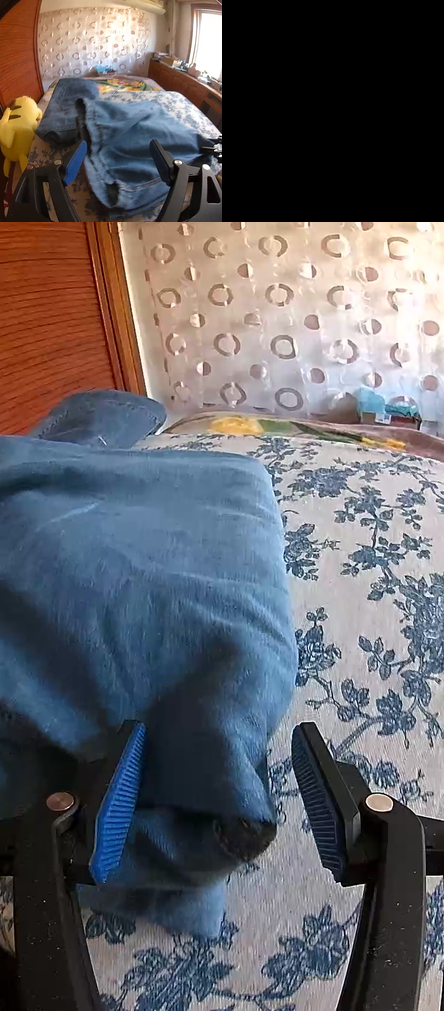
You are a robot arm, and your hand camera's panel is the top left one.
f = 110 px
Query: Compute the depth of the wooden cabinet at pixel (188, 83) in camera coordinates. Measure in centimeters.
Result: 119.1cm.
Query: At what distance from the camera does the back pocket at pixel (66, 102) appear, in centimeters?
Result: 30.5cm.
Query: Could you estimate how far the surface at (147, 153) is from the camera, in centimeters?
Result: 19.3cm.
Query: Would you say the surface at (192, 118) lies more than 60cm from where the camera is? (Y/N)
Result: N.
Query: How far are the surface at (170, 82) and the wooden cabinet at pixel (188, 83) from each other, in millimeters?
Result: 390mm.
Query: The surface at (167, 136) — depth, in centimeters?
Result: 22.2cm.
